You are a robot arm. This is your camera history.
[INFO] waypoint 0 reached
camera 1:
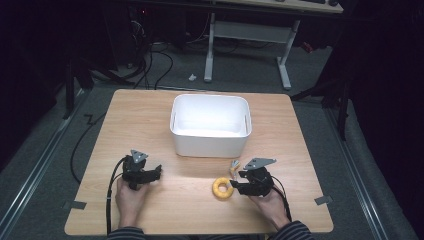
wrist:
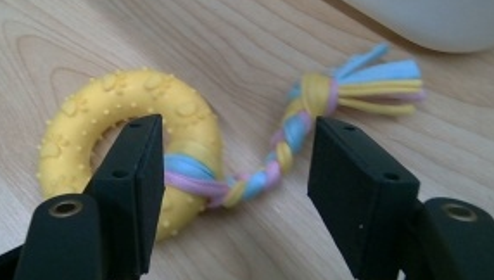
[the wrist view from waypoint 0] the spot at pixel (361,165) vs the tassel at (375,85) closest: The spot at pixel (361,165)
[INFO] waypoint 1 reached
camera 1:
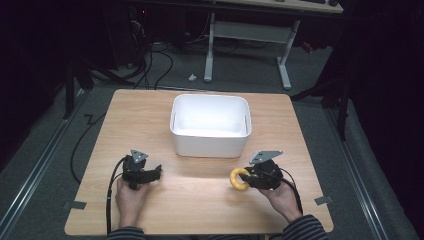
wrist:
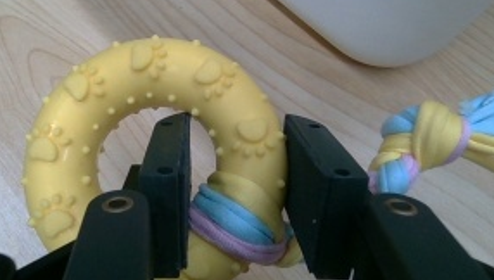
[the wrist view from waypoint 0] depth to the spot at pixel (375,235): 7.8 cm
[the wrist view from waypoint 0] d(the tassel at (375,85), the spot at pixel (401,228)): 7.5 cm
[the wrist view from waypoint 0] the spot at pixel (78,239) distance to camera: 5.8 cm
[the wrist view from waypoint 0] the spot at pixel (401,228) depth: 7.7 cm
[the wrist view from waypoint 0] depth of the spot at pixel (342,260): 13.6 cm
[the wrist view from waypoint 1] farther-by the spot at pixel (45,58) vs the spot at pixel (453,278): 12.3 cm
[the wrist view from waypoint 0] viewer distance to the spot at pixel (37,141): 15.0 cm
